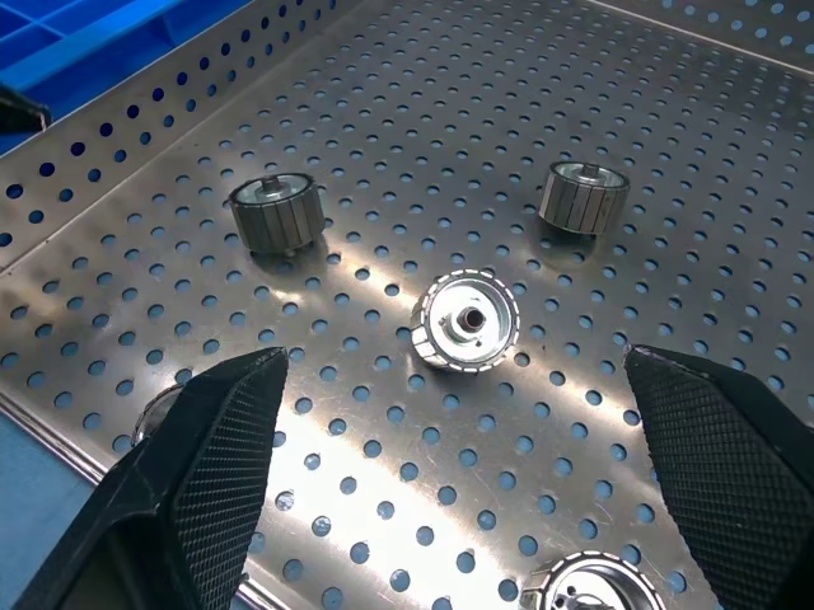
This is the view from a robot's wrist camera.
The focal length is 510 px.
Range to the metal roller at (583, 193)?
About 22.7 cm.
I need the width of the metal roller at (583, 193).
About 3.5 cm.
